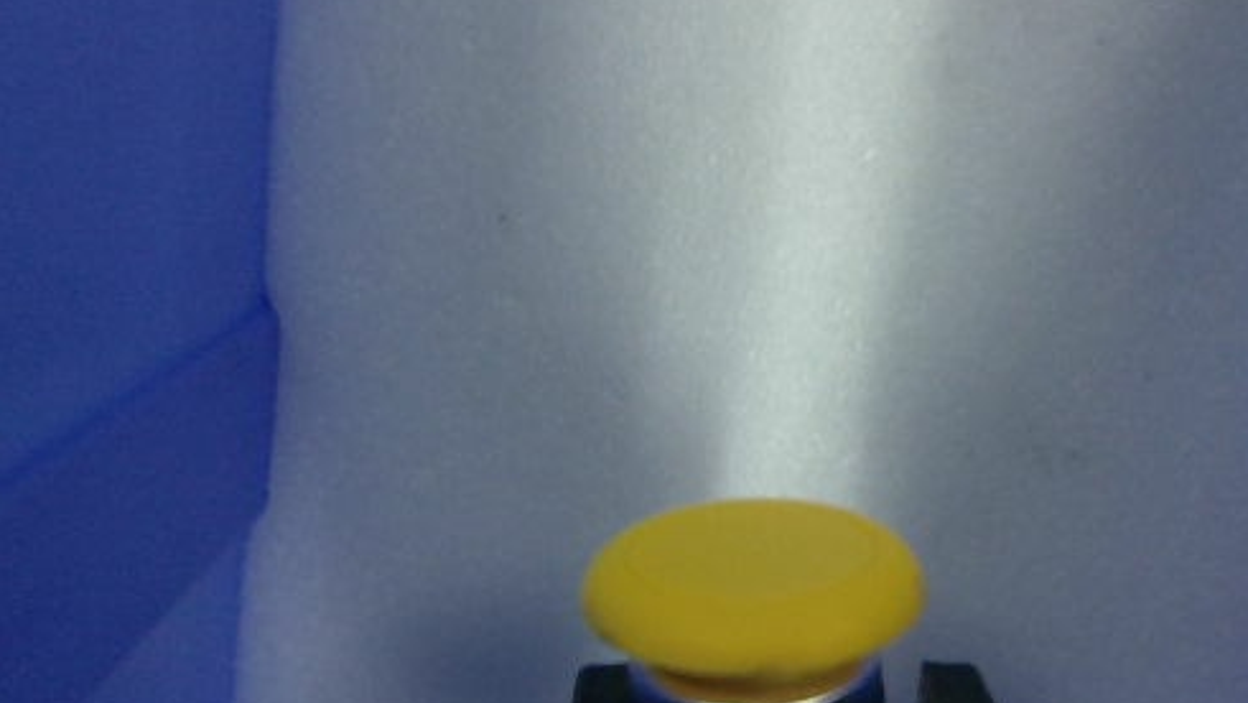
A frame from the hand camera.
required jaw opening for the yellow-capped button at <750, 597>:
1.6 in
